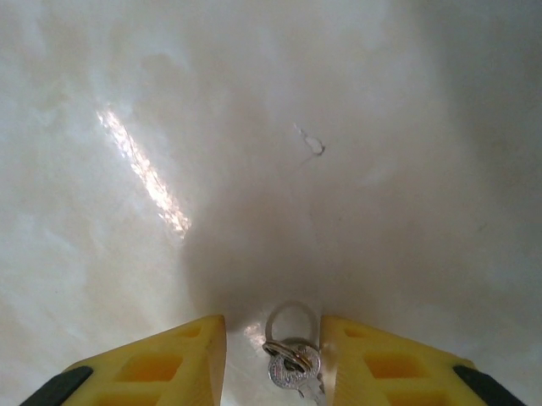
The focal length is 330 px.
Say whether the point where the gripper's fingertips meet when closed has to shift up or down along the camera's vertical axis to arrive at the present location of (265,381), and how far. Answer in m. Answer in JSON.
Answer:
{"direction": "down", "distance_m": 0.019}

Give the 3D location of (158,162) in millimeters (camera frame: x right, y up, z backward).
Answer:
(-29, 10, -86)

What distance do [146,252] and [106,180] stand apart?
2.2 centimetres

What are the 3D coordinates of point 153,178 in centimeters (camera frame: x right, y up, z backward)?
(-3.1, 0.6, -8.7)

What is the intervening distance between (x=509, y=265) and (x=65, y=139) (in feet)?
0.396

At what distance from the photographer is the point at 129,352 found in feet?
0.227

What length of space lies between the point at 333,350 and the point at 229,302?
32 mm

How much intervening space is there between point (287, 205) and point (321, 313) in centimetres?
3.3

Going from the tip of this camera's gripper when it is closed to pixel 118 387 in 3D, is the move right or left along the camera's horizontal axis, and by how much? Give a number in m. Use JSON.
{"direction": "left", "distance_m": 0.028}

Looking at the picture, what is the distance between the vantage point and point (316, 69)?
0.077 m

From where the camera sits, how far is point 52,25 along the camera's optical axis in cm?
7.9

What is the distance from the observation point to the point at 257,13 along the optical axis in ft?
0.244

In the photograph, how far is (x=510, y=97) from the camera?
75 millimetres

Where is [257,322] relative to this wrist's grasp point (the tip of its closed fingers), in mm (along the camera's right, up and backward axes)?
(-5, 1, -2)

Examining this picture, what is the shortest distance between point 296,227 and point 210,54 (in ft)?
0.155

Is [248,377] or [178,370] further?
[248,377]

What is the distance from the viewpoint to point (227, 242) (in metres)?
0.090

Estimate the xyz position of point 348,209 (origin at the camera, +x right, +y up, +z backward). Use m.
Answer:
(0.019, -0.002, -0.085)

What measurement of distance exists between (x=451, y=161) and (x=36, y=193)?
0.359ft

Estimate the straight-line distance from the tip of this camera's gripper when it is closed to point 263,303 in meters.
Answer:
0.008

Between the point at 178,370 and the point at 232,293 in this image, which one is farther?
the point at 232,293

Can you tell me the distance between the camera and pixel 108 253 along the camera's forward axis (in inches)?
3.69

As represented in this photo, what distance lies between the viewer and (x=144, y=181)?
3.43 inches

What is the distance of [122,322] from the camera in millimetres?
100
